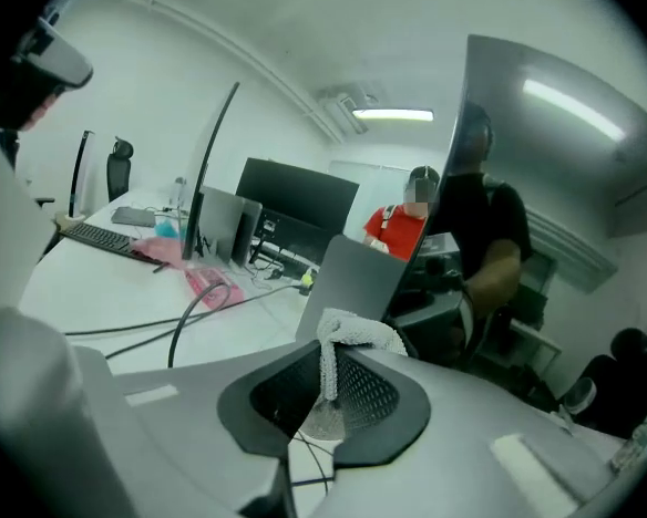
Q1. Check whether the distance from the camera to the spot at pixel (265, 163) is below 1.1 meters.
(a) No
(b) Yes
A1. b

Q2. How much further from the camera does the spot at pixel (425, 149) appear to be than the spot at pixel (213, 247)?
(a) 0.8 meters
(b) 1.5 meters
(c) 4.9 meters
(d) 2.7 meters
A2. b

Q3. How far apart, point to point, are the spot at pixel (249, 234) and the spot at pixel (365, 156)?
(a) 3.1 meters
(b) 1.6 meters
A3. a

